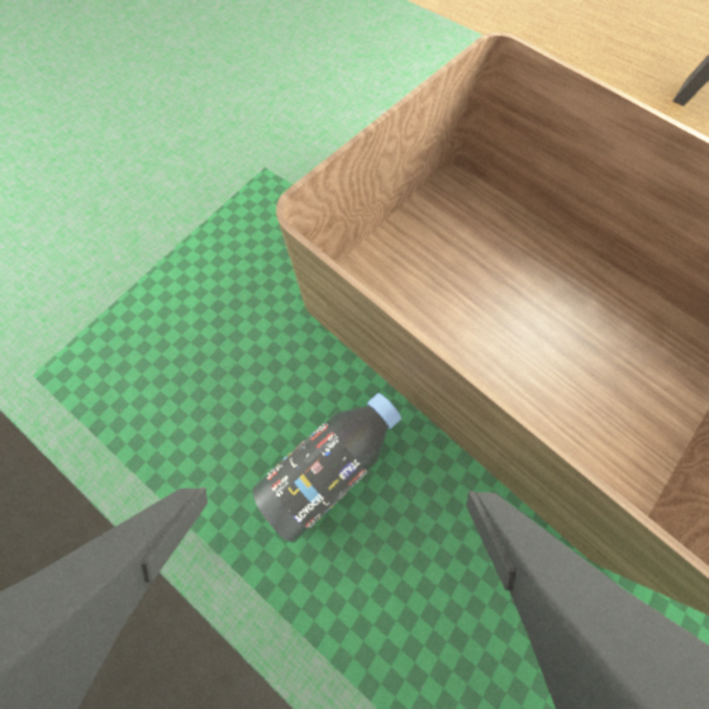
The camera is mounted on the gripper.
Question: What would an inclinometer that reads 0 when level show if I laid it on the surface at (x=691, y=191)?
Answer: About 90 deg

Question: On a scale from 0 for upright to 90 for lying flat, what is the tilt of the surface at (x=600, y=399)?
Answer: About 90 deg

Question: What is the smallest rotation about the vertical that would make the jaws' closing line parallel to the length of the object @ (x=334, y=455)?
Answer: About 43 deg

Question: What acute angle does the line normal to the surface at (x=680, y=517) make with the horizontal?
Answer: About 0 deg

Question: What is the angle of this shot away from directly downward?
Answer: About 18 deg

